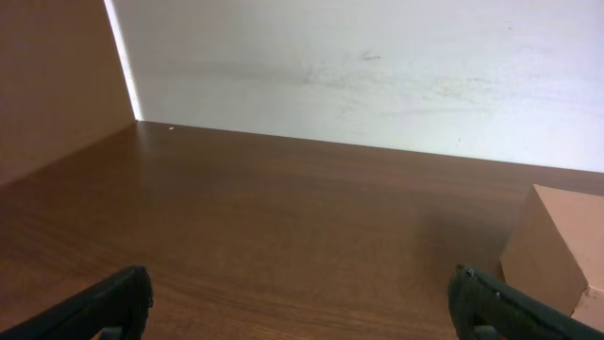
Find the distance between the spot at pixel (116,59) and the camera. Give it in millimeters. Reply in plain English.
Relative to the camera, the spot at pixel (116,59) sits at a depth of 661 millimeters.
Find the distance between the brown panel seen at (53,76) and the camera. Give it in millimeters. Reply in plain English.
Relative to the camera, the brown panel seen at (53,76) sits at a depth of 528 millimeters.
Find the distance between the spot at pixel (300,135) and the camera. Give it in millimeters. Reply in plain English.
Relative to the camera, the spot at pixel (300,135) sits at a depth of 659 millimeters.
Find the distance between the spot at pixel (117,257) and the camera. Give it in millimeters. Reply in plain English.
Relative to the camera, the spot at pixel (117,257) sits at a depth of 342 millimeters.
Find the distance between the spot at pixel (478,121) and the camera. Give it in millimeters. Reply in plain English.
Relative to the camera, the spot at pixel (478,121) sits at a depth of 555 millimeters.
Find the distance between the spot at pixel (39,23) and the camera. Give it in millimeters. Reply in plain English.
Relative to the camera, the spot at pixel (39,23) sits at a depth of 501 millimeters.
